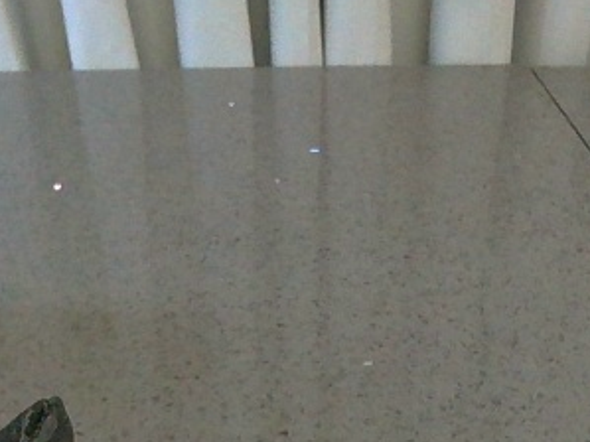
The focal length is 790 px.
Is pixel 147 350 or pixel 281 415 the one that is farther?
pixel 147 350

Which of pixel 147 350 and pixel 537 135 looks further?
pixel 537 135

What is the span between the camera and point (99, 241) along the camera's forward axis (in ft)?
1.502

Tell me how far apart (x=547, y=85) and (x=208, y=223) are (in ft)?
1.156

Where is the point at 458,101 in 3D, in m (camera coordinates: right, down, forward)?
(0.134, -0.097, 0.642)

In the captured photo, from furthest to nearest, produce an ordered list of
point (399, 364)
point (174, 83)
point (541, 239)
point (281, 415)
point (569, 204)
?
1. point (174, 83)
2. point (569, 204)
3. point (541, 239)
4. point (399, 364)
5. point (281, 415)

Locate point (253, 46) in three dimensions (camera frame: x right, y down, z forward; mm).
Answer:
(-39, -164, 742)

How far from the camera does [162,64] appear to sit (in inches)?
29.75

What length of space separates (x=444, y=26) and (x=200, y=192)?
12.67 inches

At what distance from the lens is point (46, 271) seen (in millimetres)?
431

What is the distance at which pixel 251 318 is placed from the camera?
0.387 metres

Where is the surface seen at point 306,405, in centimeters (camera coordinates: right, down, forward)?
(0.5, 7.8, 33.1)

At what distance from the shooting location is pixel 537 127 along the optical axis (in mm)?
591

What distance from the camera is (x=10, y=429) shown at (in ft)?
0.295

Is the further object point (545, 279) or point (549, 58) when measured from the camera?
point (549, 58)

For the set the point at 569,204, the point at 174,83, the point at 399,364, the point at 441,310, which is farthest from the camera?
the point at 174,83

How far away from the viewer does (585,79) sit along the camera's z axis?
67.7 cm

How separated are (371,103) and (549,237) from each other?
23.3 centimetres

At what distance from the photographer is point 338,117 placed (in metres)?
0.617

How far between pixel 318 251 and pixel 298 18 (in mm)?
325

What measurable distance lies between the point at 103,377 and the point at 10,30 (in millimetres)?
478

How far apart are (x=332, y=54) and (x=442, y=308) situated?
1.264ft

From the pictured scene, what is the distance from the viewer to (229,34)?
2.349 feet
